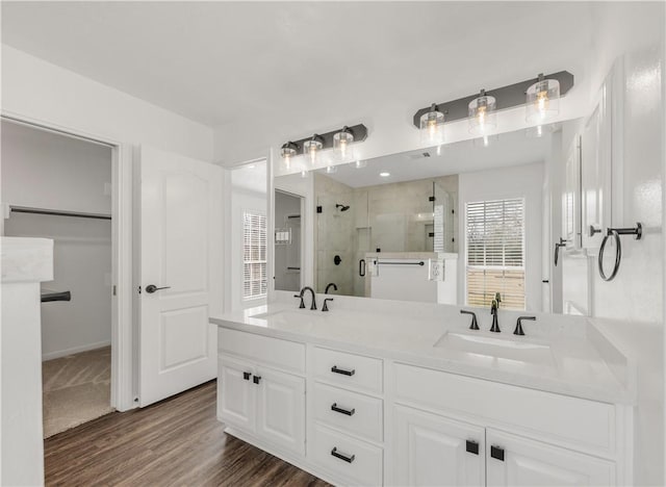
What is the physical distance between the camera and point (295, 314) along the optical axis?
90.0 inches

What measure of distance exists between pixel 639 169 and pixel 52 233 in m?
5.16

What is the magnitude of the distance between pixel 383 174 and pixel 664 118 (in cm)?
151

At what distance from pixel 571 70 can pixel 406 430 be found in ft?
6.41

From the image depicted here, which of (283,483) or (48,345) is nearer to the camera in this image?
(283,483)

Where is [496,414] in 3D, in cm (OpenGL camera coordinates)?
(63, -65, -123)

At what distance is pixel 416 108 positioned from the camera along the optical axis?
2088 millimetres

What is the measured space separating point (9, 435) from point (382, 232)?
1.96 metres

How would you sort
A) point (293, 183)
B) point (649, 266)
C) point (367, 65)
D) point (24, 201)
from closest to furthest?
point (649, 266) → point (367, 65) → point (293, 183) → point (24, 201)

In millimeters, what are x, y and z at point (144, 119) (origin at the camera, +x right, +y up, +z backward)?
(-1613, 1062, -2742)

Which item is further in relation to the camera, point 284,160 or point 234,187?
point 234,187

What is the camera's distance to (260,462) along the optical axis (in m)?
1.88

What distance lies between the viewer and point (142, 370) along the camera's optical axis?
254cm

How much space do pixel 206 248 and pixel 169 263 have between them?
0.39 meters

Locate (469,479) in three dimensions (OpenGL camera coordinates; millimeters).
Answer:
(547, -943, -1284)

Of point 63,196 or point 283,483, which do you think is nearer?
point 283,483

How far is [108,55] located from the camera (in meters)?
2.10

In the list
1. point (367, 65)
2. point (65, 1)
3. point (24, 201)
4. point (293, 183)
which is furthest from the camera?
point (24, 201)

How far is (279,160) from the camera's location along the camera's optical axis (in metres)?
2.74

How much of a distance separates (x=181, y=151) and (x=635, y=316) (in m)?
3.34

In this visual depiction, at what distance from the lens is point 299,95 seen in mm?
2590

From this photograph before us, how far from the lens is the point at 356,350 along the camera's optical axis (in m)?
1.55

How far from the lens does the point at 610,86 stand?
1.18 metres
